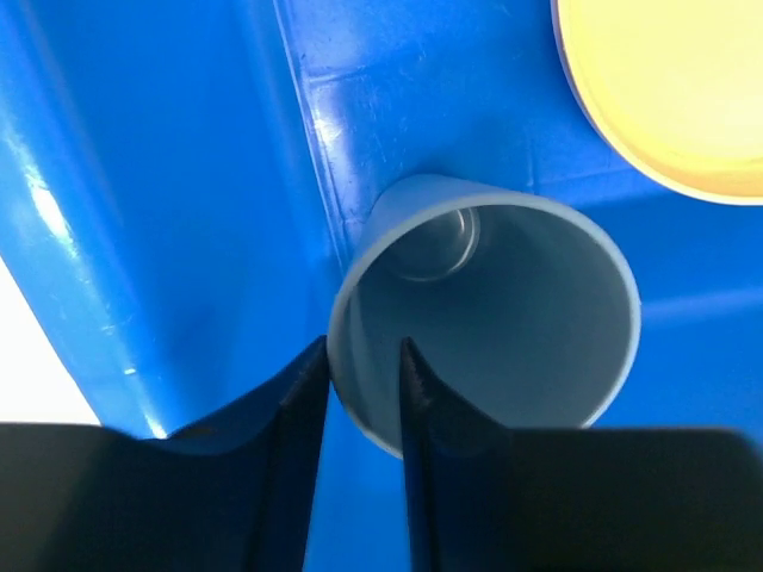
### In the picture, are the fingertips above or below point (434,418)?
above

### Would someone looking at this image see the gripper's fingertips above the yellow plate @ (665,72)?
no

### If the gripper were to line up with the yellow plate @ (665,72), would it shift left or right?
right

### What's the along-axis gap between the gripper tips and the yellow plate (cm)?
12.1

